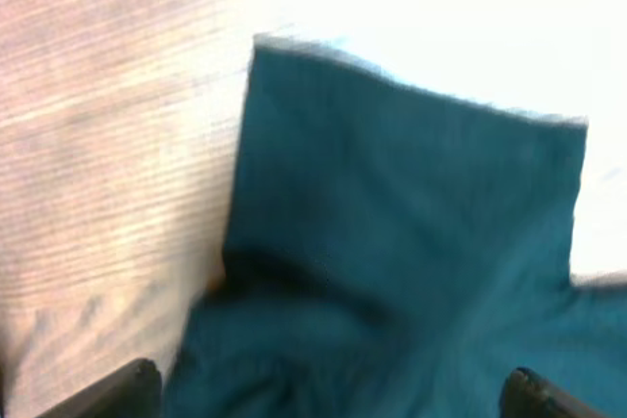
the fabric at pixel (396,294) distance (gripper tips) (centimeters) = 13
